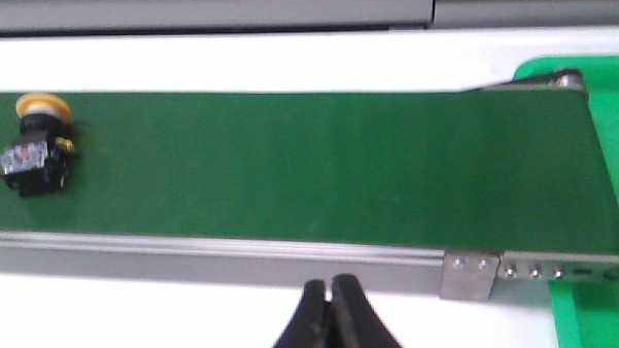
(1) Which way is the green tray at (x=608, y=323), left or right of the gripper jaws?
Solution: Right, no doubt.
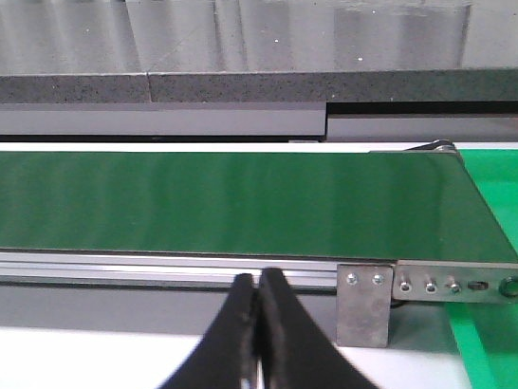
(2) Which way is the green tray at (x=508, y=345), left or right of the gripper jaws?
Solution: Right, no doubt.
